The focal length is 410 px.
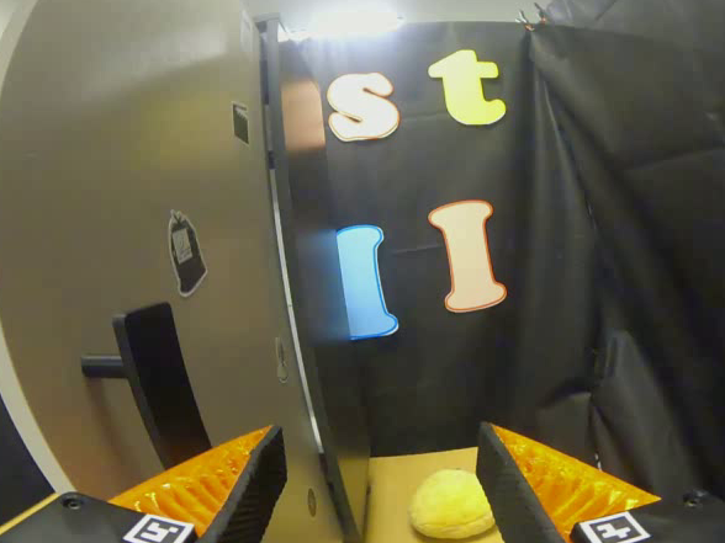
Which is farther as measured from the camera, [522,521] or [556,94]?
[556,94]

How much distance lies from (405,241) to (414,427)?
1.599 ft

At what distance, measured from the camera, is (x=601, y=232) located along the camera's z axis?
69.5 cm

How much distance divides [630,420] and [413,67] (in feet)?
3.30

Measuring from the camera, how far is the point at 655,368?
1.818 feet

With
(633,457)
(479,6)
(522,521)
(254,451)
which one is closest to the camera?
(522,521)

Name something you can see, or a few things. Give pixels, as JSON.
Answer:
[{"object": "cabinet door", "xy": [131, 222]}, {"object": "sticker", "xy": [186, 250]}]

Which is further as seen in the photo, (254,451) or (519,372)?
(519,372)

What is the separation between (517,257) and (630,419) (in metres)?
0.47

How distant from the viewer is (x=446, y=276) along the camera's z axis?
32.67 inches

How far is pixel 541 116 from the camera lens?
79.7cm

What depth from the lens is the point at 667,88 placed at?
37.0 centimetres

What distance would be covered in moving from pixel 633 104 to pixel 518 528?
67.6 centimetres

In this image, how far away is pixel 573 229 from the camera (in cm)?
76.1

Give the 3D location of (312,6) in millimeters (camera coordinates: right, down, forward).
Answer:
(-142, -797, 813)

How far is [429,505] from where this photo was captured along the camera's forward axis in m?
0.48

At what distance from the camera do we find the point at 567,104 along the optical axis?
694mm

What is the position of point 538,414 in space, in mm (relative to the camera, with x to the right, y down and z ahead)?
(413, 387, 808)
